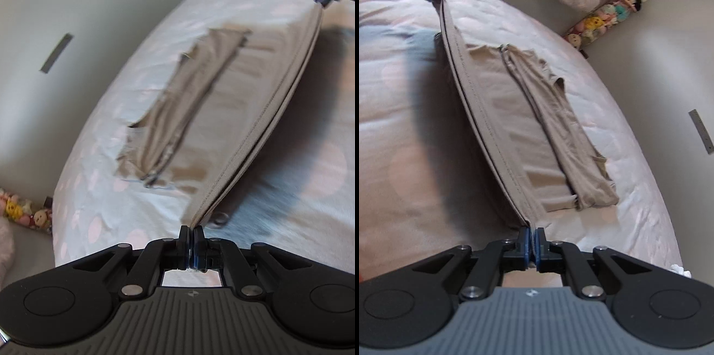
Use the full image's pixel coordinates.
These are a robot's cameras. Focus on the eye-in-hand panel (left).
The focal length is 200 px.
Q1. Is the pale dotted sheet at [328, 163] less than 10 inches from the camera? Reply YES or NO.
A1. YES.

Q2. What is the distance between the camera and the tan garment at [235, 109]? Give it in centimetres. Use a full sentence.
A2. The tan garment at [235, 109] appears at a camera distance of 28.7 centimetres.

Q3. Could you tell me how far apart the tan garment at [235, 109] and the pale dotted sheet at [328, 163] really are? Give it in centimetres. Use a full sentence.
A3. The distance from the tan garment at [235, 109] to the pale dotted sheet at [328, 163] is 16.4 centimetres.

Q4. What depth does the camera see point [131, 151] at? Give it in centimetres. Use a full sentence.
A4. The z-distance from the camera to point [131, 151] is 43.1 centimetres.

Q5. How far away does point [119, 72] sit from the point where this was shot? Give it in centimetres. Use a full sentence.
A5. The z-distance from the camera to point [119, 72] is 175.7 centimetres.

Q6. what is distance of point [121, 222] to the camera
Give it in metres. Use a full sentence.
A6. Measured from the camera, point [121, 222] is 0.385 metres away.

